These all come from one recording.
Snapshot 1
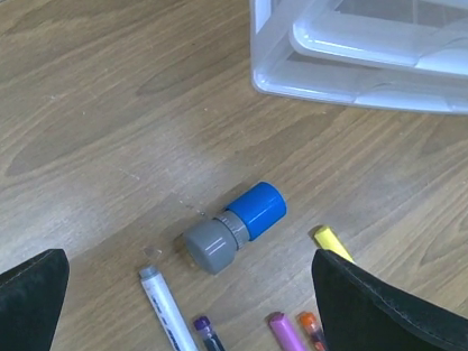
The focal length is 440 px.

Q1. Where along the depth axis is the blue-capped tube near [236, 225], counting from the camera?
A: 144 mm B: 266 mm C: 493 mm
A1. B

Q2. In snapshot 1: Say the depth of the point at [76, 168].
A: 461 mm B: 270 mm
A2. B

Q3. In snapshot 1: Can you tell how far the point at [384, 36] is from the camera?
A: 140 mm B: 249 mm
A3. B

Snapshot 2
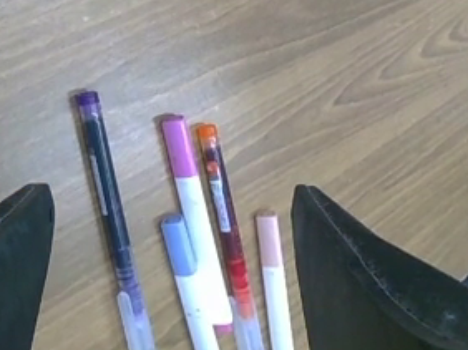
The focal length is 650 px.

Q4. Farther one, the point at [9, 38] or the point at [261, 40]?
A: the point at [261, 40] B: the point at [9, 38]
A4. A

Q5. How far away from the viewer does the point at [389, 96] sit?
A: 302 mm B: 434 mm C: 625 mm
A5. B

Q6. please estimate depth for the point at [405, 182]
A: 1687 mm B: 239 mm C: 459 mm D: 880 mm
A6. C

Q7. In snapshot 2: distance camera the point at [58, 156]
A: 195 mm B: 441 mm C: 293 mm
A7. C

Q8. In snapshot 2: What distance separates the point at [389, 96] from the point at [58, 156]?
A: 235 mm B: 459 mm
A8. A

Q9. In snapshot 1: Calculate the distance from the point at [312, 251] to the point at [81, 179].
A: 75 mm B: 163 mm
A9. B

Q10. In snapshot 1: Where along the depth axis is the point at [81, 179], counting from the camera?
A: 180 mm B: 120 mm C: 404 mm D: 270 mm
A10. D

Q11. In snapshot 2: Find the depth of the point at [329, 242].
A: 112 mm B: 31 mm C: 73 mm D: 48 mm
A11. A

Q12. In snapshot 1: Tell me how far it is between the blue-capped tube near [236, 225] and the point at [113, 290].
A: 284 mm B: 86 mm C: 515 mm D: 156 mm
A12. B

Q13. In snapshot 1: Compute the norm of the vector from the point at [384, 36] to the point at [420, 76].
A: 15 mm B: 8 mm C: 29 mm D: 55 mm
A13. D

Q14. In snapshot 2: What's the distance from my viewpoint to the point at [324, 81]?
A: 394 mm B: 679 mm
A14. A

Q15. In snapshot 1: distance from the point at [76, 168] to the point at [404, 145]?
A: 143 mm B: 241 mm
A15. B

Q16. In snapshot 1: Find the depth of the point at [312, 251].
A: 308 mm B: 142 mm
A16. A

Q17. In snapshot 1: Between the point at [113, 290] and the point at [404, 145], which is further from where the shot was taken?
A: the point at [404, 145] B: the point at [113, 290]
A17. A

